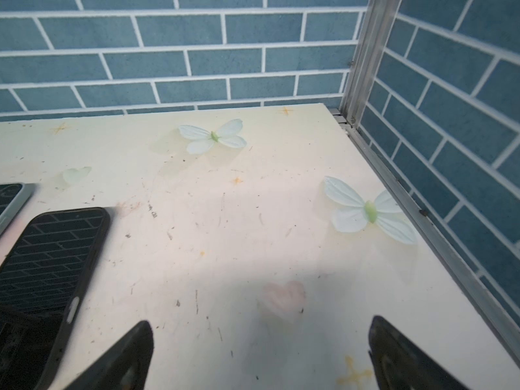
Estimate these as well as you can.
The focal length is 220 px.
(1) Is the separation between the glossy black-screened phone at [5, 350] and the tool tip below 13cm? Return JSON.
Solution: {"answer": false}
